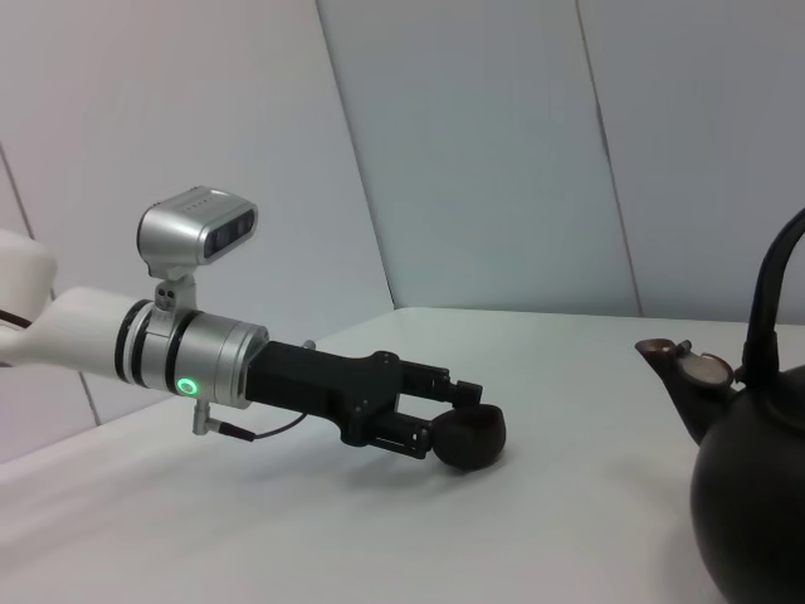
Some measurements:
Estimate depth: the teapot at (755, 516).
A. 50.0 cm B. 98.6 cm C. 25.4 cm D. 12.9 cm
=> C
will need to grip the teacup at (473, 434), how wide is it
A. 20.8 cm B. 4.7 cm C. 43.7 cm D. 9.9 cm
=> B
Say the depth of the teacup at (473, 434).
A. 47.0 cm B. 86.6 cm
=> A
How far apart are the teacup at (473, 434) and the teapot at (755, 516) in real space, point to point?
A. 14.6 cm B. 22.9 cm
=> B
